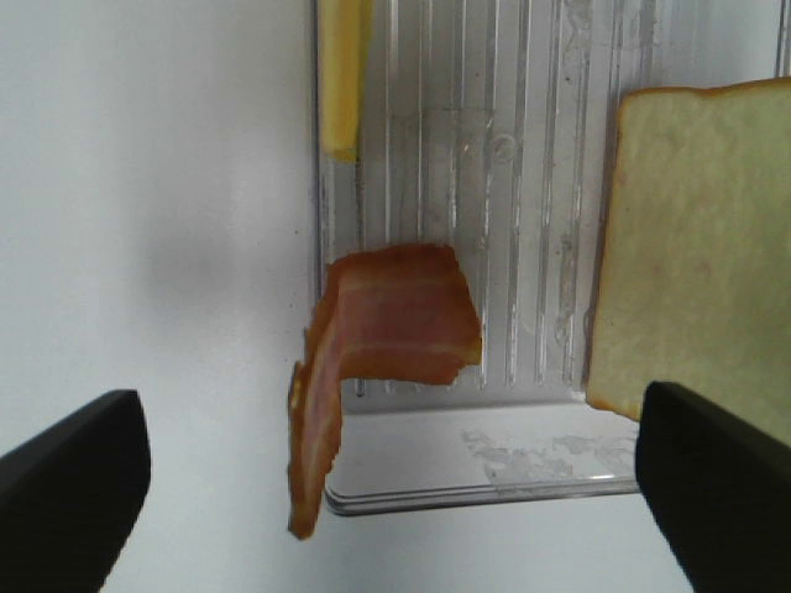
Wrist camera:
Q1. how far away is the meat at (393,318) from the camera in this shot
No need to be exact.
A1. 21 centimetres.

